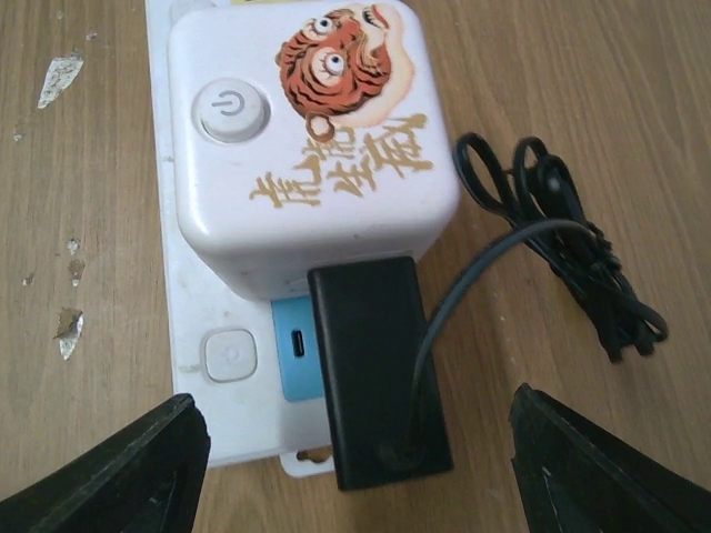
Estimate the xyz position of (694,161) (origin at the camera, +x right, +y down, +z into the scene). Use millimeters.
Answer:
(151, -48, 193)

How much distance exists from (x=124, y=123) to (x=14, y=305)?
0.08 meters

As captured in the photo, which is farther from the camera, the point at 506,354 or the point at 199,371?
the point at 506,354

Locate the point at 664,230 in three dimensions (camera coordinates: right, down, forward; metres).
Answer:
(0.131, -0.016, 0.184)

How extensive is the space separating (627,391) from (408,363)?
12.3 centimetres

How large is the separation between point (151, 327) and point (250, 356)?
54 mm

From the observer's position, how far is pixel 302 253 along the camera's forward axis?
0.09 meters

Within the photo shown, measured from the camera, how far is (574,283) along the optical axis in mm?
116

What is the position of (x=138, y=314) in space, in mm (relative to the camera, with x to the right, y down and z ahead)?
(-82, 17, 163)

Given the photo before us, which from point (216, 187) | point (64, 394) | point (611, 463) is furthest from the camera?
point (64, 394)

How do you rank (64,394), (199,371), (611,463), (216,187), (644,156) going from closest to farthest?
(611,463) < (216,187) < (199,371) < (64,394) < (644,156)

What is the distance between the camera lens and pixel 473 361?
166 mm

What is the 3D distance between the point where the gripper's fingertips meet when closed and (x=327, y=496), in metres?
0.07

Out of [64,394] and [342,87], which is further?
[64,394]

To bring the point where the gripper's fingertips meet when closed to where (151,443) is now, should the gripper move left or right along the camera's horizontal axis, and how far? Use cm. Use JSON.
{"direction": "left", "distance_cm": 3.6}

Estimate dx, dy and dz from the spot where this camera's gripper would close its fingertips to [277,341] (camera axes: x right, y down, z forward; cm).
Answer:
(-2.5, -1.1, 3.8)

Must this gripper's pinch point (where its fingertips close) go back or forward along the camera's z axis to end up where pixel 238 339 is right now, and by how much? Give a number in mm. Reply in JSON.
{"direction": "forward", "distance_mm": 37}

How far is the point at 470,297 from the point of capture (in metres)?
0.17

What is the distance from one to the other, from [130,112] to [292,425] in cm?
14.7

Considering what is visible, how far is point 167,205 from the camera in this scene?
0.14m

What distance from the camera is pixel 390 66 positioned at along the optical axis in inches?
3.57

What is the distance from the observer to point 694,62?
0.21 meters

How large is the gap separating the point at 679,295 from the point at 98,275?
0.23 meters

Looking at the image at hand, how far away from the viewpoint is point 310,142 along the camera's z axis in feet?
0.28

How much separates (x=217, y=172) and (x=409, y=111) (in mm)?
40

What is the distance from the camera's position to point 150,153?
0.18 metres

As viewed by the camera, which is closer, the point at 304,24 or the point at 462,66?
the point at 304,24
